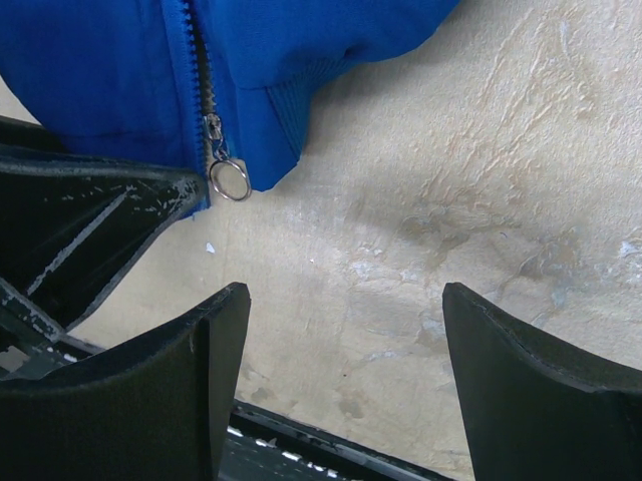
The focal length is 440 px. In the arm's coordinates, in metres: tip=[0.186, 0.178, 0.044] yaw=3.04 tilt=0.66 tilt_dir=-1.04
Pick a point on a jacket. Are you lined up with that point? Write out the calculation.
Jacket: at (98, 70)
Spot straight below the gripper: (383, 254)
Offset right in the picture: about -0.101 m
Offset up in the picture: about 0.071 m
Picture right, in the arm's axes = (cos(yaw), sin(yaw)) = (cos(3.04), sin(3.04)) = (-0.995, 0.101)
Picture up, in the arm's axes = (-sin(yaw), cos(yaw)) = (-0.101, -0.995)
Move = offset right * picture right + offset up * picture up = -0.101 * (-0.995, 0.101) + 0.071 * (-0.101, -0.995) = (0.093, -0.081) m
New position = tip + move = (0.186, 0.178) + (0.093, -0.081) = (0.279, 0.097) m
Length of the move = sqrt(0.093^2 + (-0.081)^2) = 0.123 m
Lined up (within 0.02 m)? 0.123 >= 0.02, so no
